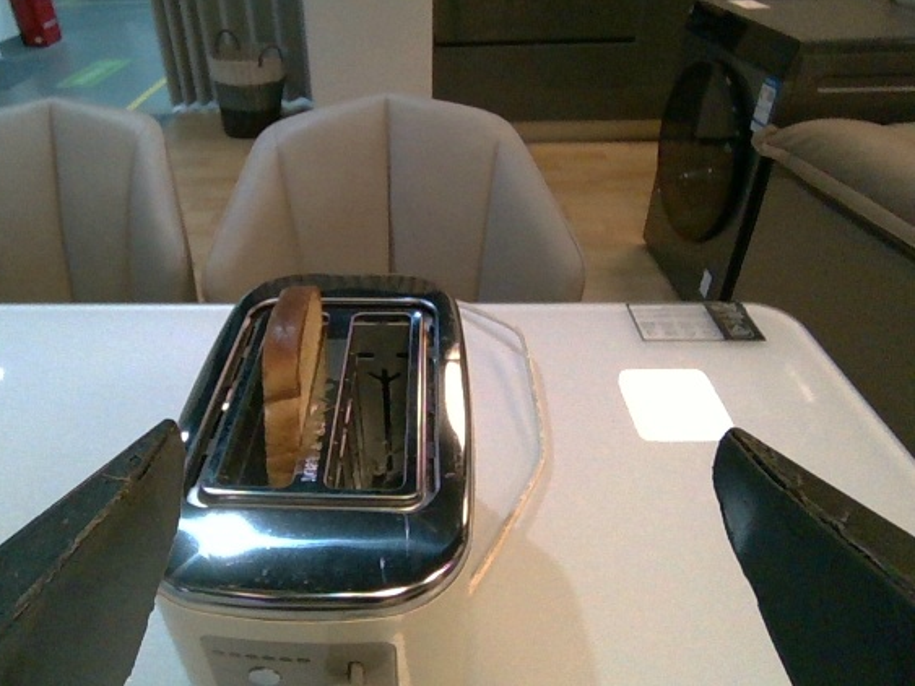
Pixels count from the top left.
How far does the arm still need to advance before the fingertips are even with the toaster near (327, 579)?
9.6 cm in the pointing direction.

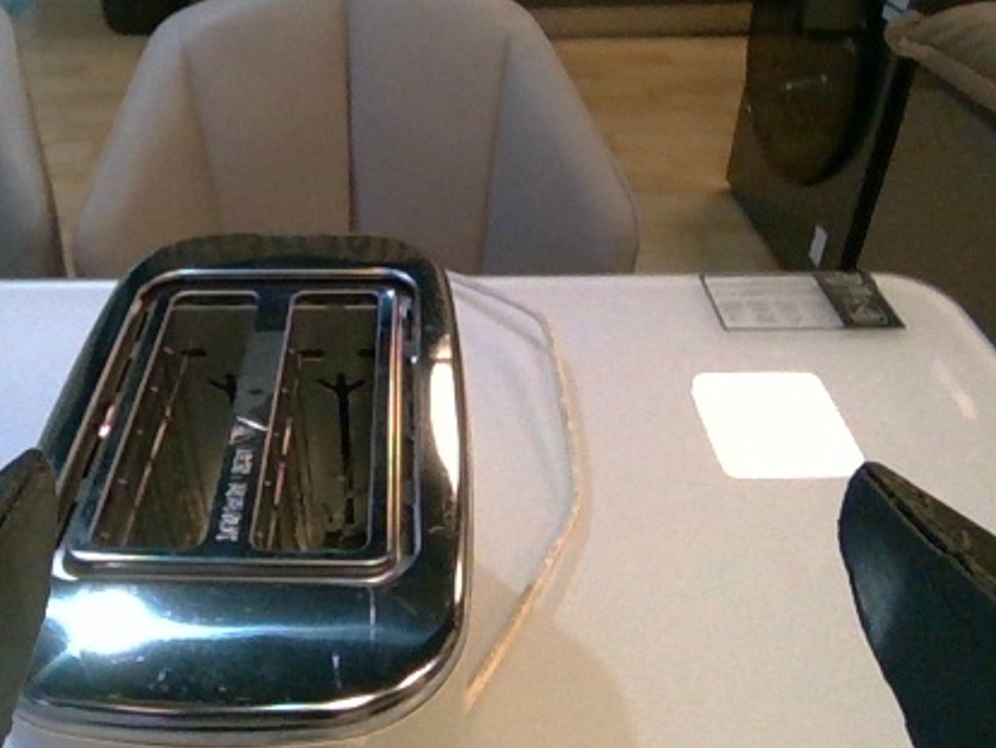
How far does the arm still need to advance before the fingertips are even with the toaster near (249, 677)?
9.9 cm in the pointing direction.

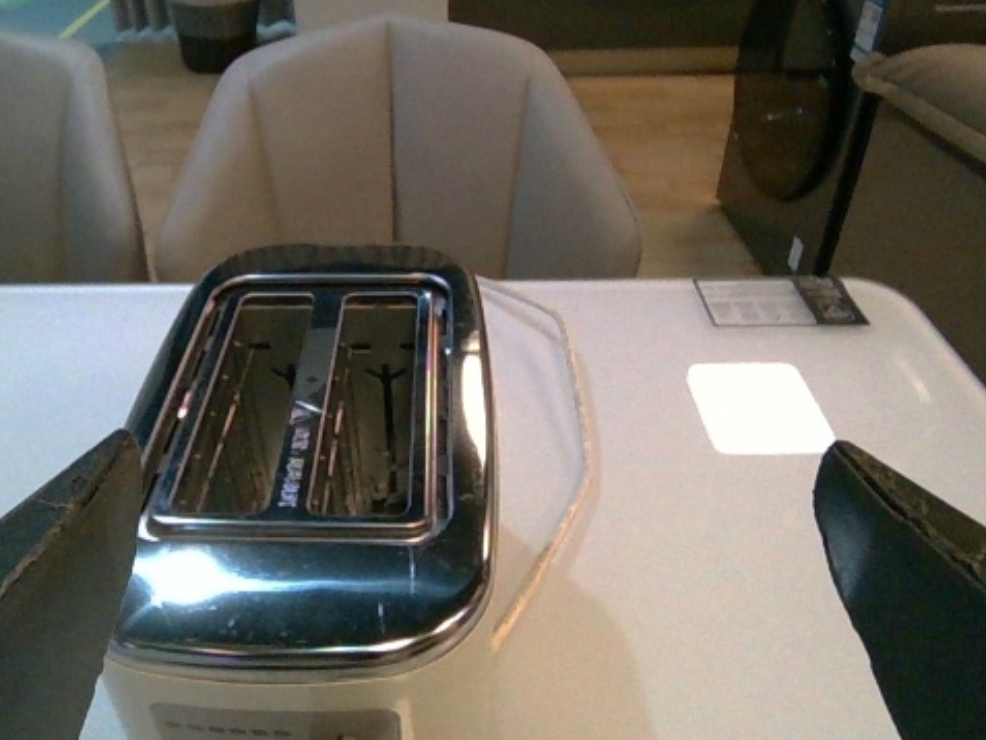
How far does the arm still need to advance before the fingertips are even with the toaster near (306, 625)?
9.9 cm in the pointing direction.

